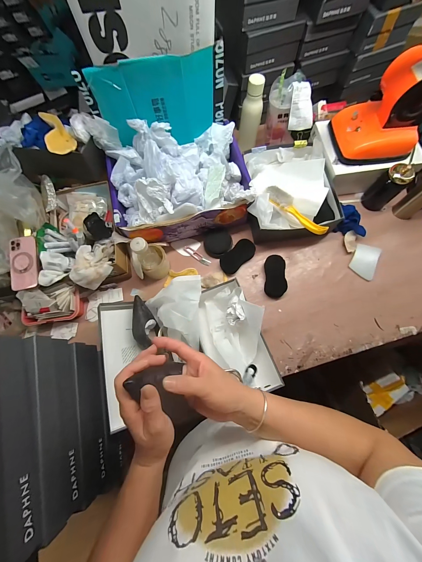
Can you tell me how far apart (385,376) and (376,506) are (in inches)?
36.88

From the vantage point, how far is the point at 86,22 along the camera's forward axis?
0.44 m

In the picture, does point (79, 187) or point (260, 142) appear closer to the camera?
point (79, 187)

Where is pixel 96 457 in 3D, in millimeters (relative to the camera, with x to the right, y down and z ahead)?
(-238, 368, 454)

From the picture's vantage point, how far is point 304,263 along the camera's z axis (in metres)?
0.69

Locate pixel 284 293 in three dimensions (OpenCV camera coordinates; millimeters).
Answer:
(229, 38, 675)

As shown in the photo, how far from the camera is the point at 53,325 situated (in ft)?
2.20

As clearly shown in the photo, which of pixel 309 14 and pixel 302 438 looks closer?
pixel 302 438

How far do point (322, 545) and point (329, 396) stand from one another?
3.566 feet

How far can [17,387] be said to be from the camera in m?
0.34

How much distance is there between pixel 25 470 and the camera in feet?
1.02

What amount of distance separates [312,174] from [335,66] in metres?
0.43

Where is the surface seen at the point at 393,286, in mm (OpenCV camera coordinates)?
(567, 17, 676)

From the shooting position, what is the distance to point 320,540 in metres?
0.17

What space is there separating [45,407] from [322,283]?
29.19 inches

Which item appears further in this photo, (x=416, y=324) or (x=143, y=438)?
(x=416, y=324)

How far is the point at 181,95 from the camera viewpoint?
0.57 metres

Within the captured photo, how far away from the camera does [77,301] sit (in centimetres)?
64.2

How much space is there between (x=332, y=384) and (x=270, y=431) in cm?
96.9

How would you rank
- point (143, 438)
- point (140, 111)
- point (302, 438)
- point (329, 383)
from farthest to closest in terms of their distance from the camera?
point (329, 383), point (140, 111), point (302, 438), point (143, 438)

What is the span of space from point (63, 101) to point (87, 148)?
1.86 meters

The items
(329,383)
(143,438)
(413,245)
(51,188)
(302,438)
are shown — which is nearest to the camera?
(143,438)

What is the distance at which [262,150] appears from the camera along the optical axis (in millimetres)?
738
